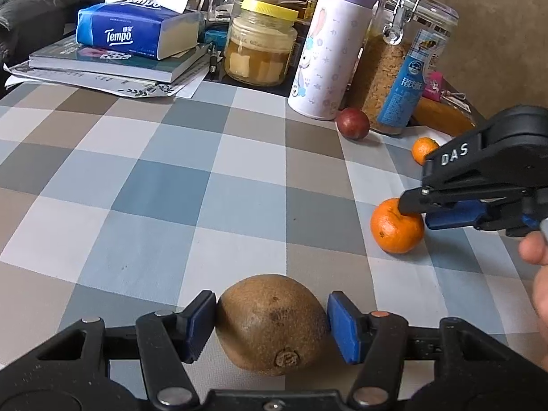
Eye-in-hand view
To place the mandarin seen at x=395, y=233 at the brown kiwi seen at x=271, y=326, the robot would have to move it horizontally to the left in the image.
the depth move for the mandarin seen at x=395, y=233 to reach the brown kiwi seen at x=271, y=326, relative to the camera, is closer
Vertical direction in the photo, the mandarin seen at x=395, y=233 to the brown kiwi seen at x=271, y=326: down.
